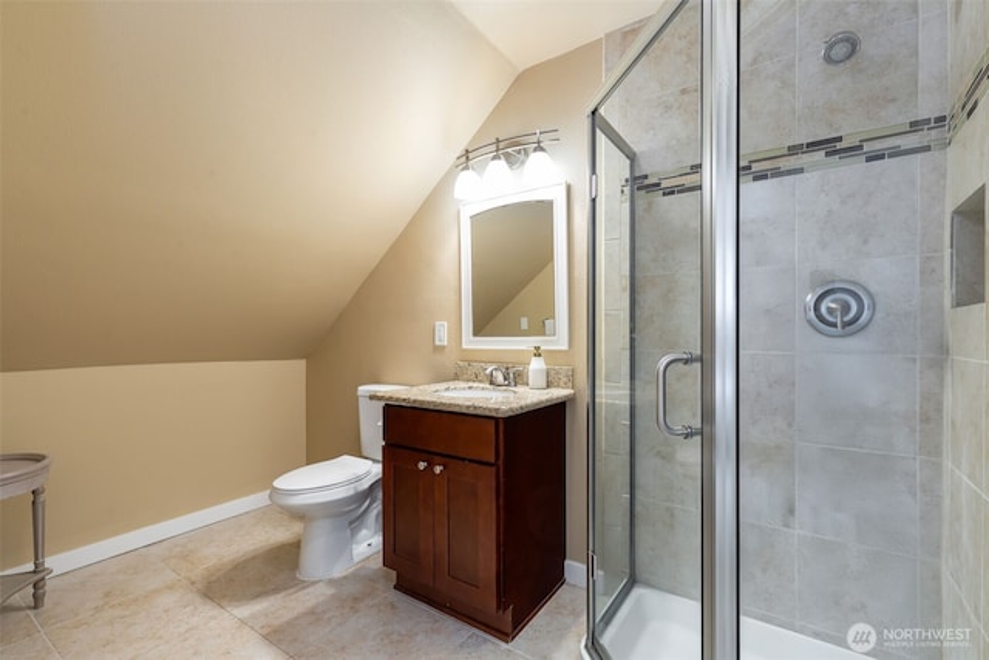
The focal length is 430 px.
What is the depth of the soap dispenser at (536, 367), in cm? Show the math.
Opposite edges: (538, 345), (537, 389)
Real size: about 19.1 cm
Apparent size = sqrt((538 - 537)^2 + (389 - 345)^2) = 44 px
Depth = focal length * real size / apparent size = 430 * 19.1 / 44 = 186.7 cm
